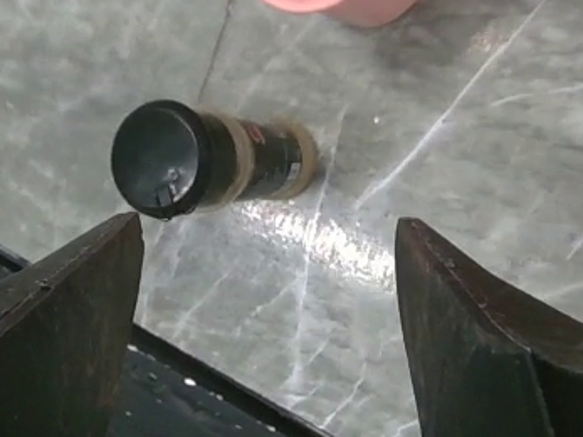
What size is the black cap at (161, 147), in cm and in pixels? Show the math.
Real size: about 4.0 cm
Edge pixels: (161, 101), (161, 219)
Apparent size = 219 - 101 = 118 px
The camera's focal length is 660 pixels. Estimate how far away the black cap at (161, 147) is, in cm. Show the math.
Distance = focal length * real size / apparent size = 660 * 4.0 / 118 = 22.4 cm
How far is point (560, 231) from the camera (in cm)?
27.2
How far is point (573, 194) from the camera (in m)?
0.271
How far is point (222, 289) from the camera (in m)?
0.334
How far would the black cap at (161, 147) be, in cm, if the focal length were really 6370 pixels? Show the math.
Distance = focal length * real size / apparent size = 6370 * 4.0 / 118 = 215.9 cm
